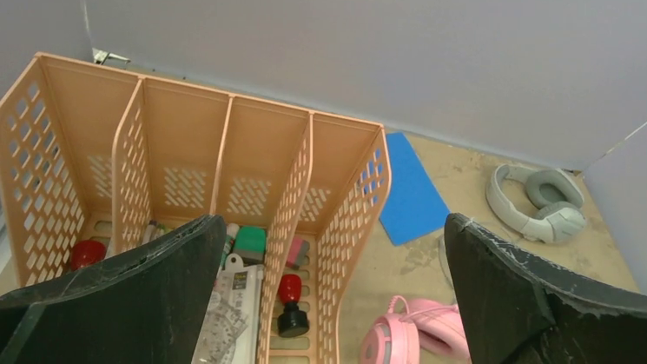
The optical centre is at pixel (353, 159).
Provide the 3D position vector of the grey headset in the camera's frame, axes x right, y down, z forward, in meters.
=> [0.396, 0.128, 0.725]
